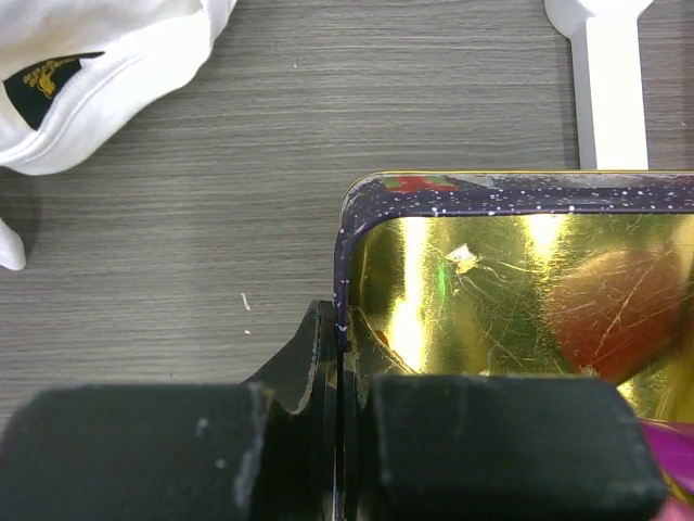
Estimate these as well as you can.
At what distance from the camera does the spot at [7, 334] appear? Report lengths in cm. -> From where the picture was taken, the spot at [7, 334] is about 24.3 cm away.
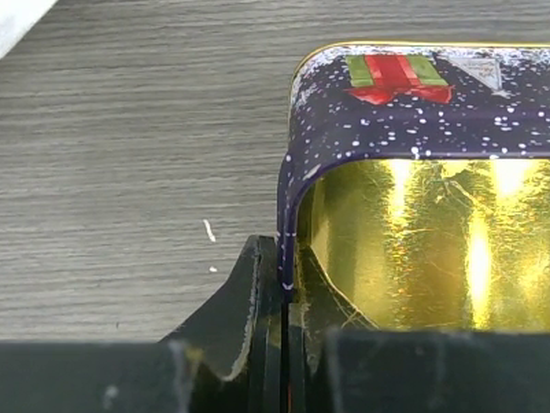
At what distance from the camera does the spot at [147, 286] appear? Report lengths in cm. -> From where the picture was taken, the spot at [147, 286] is about 24.9 cm away.
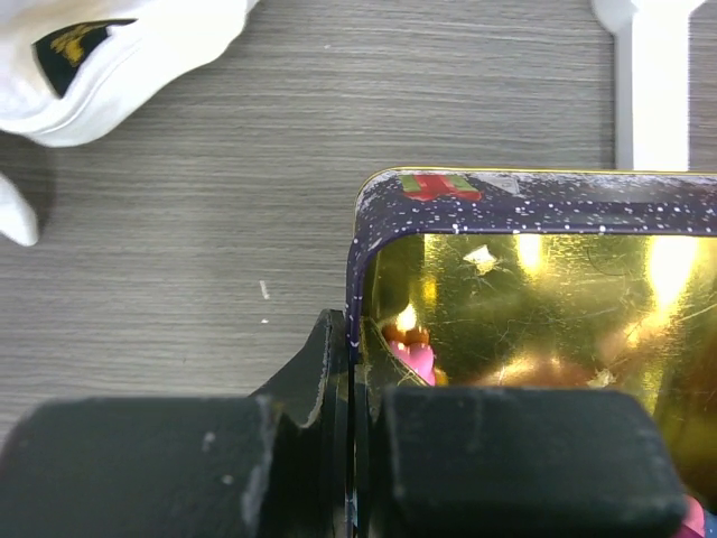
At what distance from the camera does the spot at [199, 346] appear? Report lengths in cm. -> From where the picture was taken, the spot at [199, 346] is about 24.7 cm away.
